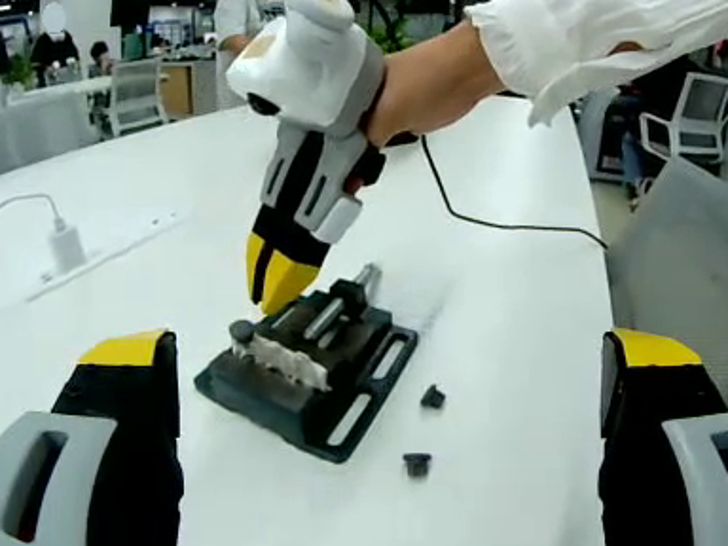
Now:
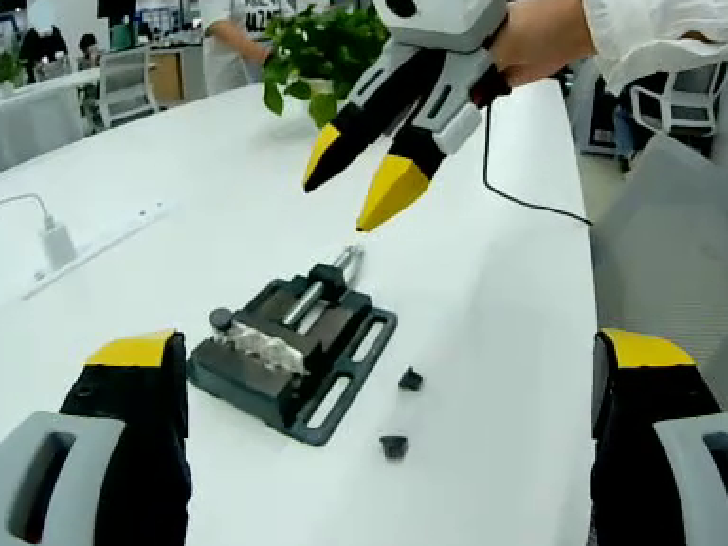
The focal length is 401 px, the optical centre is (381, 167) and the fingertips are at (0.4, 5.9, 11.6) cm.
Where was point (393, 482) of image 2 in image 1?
[416, 500]
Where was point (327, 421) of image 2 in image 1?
[348, 438]
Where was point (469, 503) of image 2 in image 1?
[493, 521]
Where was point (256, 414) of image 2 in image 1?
[276, 429]
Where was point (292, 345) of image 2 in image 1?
[315, 360]
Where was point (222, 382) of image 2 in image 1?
[240, 395]
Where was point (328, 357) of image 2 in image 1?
[350, 373]
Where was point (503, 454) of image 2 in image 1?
[526, 472]
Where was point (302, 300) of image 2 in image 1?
[323, 315]
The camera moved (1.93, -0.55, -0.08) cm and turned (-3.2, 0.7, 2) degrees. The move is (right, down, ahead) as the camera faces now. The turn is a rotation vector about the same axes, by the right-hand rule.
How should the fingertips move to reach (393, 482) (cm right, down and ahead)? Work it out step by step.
Same point in image 1: (416, 500)
Lens distortion: too large to triangulate
Estimated depth ≈ 19.8 cm
Right of the camera ≈ 0.8 cm
Down from the camera ≈ 20.2 cm
Offset = (right, down, depth) - fingertips = (0.8, 20.2, 19.8) - (0.4, 5.9, 11.6) = (0.4, 14.3, 8.2) cm
Would the fingertips close on that exact spot? no
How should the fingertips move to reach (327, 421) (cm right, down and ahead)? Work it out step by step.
Same point in image 1: (348, 438)
Lens distortion: too large to triangulate
Estimated depth ≈ 23.9 cm
Right of the camera ≈ -3.8 cm
Down from the camera ≈ 17.9 cm
Offset = (right, down, depth) - fingertips = (-3.8, 17.9, 23.9) - (0.4, 5.9, 11.6) = (-4.2, 12.0, 12.3) cm
Would the fingertips close on that exact spot? no
